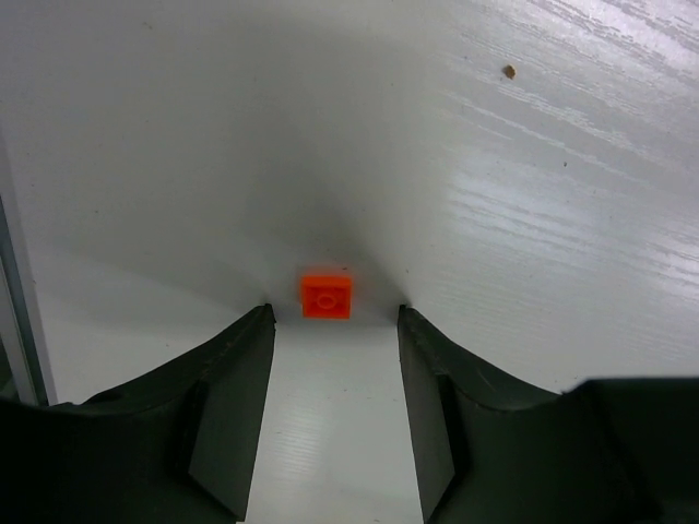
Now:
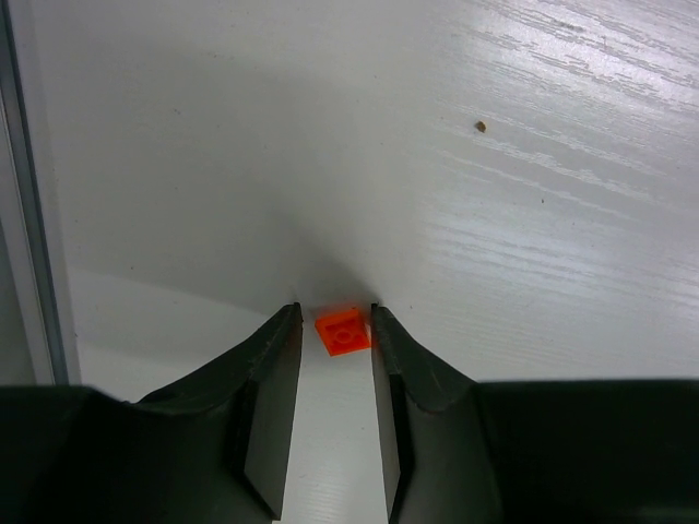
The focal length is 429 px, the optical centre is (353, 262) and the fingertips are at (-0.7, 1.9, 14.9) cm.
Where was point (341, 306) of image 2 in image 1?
[329, 266]
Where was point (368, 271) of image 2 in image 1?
[365, 231]
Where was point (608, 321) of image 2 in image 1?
[611, 296]
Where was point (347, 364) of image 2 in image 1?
[324, 328]
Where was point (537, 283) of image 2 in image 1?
[545, 253]
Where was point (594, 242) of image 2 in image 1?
[612, 213]
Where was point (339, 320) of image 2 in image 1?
[324, 283]
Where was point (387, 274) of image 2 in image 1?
[385, 236]
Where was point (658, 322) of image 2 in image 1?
[661, 300]
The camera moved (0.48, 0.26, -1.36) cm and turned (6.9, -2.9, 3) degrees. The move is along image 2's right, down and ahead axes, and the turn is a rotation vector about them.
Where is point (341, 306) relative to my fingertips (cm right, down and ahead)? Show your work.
In image 1: (329, 266)
Lens distortion: small
With the camera's turn undone = (329, 266) rotated by (-6.9, 2.9, -3) degrees = (352, 319)
Shift in y = 319 - 306 = 13 px
Pixels from centre = 319 - 262 = 57 px
Depth = (focal length * move down - pixels from centre * move ahead) / shift = (429 * 0.26 - 57 * (-1.36)) / 13 = (111.54 - (-77.52)) / 13 = 189.06 / 13 = 14.5 cm
Right of the camera = (x - centre x) * depth / focal length = (341 - 353) * 14.5 / 429 = -0.4 cm
Down from the camera = (y - centre y) * depth / focal length = (306 - 262) * 14.5 / 429 = 1.5 cm
From the fingertips = (right, down, depth) - fingertips = (-0.4, 1.5, 14.5) - (-0.7, 1.9, 14.9) = (0.3, -0.4, -0.4) cm
If I closed now, would that point be between the fingertips? yes
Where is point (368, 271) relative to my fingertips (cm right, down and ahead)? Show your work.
In image 1: (365, 231)
Lens distortion: small
With the camera's turn undone = (365, 231) rotated by (-6.9, 2.9, -3) degrees = (386, 282)
Shift in x = 386 - 368 = 18 px
Pixels from centre = 386 - 353 = 33 px
Depth = (focal length * move right - pixels from centre * move ahead) / shift = (429 * 0.48 - 33 * (-1.36)) / 18 = (205.92 - (-44.88)) / 18 = 250.8 / 18 = 13.9 cm
Right of the camera = (x - centre x) * depth / focal length = (368 - 353) * 13.9 / 429 = 0.5 cm
Down from the camera = (y - centre y) * depth / focal length = (271 - 262) * 13.9 / 429 = 0.3 cm
From the fingertips = (right, down, depth) - fingertips = (0.5, 0.3, 13.9) - (-0.7, 1.9, 14.9) = (1.2, -1.6, -1.0) cm
If I closed now, would that point be between the fingertips? maybe
